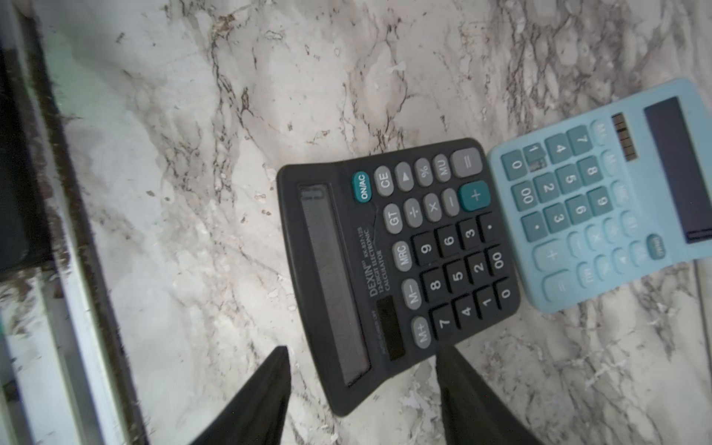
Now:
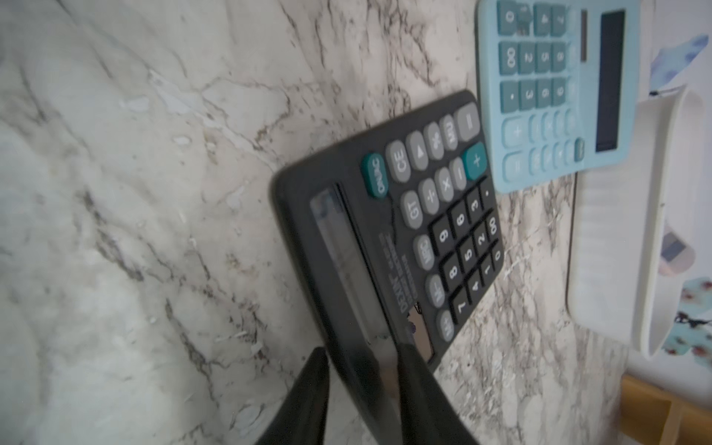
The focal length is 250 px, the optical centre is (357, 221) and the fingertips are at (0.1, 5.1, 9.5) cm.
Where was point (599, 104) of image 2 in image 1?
[673, 196]
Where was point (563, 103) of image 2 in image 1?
[613, 209]
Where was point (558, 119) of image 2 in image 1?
[609, 225]
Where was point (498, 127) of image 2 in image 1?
[528, 254]
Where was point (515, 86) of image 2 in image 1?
[540, 215]
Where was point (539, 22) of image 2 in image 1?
[554, 153]
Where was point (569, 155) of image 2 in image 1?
[640, 256]
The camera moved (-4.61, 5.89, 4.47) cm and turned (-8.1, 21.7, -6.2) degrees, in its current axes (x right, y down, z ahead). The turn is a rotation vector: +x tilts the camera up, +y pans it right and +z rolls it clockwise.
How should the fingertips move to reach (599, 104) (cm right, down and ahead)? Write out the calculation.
Same point in image 1: (673, 196)
Lens distortion: small
Without the rotation = (673, 196) rotated by (8.1, -21.7, 6.2) degrees = (505, 193)
Parallax in x = 505 - 599 = -94 px
Pixels from centre = 505 - 357 = 148 px
Depth = (focal length × move right - pixels from centre × move ahead) / parallax = (250 × (-4.61) - 148 × 4.47) / (-94) = (-1152.5 - 661.56) / (-94) = -1814.06 / (-94) = 19.3 cm
Right of the camera ≈ 18.8 cm
Down from the camera ≈ -8.4 cm
From the fingertips = (right, down, depth) - fingertips = (18.8, -8.4, 19.3) - (0.1, 5.1, 9.5) = (18.7, -13.5, 9.8) cm
Would the fingertips close on that exact spot? no
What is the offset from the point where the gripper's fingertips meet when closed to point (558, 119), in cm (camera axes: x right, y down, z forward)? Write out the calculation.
Same point in image 1: (609, 225)
Lens distortion: small
Without the rotation = (609, 225) rotated by (8.1, -21.7, 6.2) degrees = (466, 209)
Parallax in x = 466 - 558 = -92 px
Pixels from centre = 466 - 357 = 109 px
Depth = (focal length × move right - pixels from centre × move ahead) / parallax = (250 × (-4.61) - 109 × 4.47) / (-92) = (-1152.5 - 487.23) / (-92) = -1639.73 / (-92) = 17.8 cm
Right of the camera ≈ 14.4 cm
Down from the camera ≈ -6.8 cm
From the fingertips = (right, down, depth) - fingertips = (14.4, -6.8, 17.8) - (0.1, 5.1, 9.5) = (14.3, -11.9, 8.3) cm
Would the fingertips close on that exact spot? no
